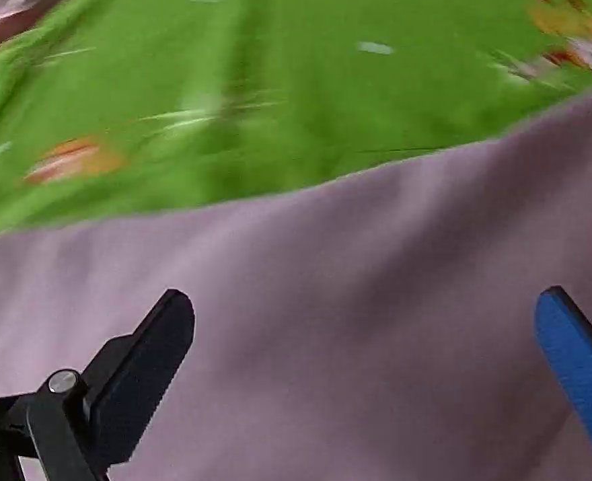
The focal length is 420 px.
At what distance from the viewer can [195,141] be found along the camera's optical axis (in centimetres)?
21.7

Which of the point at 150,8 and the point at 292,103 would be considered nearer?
the point at 292,103

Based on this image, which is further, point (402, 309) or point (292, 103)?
point (292, 103)

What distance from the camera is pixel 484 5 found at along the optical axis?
0.279 metres

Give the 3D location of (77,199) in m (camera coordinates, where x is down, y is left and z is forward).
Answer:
(-0.017, 0.119, 0.201)

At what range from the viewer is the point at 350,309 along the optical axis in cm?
16.5

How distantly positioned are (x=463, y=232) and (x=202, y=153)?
13.6 centimetres

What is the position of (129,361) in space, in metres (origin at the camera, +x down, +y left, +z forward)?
(0.028, 0.038, 0.087)

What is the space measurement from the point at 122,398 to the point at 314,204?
12.5 cm

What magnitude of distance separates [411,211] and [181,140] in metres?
0.128

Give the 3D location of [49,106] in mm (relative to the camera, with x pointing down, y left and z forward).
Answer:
(-84, 178, 245)

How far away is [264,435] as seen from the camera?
0.474 ft

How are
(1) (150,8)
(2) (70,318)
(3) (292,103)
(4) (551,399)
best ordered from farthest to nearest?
(1) (150,8), (3) (292,103), (2) (70,318), (4) (551,399)

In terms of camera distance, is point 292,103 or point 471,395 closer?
point 471,395

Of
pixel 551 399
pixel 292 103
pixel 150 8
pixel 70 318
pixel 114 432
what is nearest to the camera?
pixel 114 432

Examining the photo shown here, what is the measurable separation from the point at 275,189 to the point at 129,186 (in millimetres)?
78

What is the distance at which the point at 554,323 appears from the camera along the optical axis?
0.305 feet

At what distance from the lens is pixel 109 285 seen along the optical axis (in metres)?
0.175

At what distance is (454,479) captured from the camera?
0.426 ft

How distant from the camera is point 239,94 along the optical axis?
0.234 m

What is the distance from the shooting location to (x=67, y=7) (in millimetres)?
311

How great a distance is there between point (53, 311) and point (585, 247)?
253 mm

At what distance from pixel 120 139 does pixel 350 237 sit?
146 millimetres
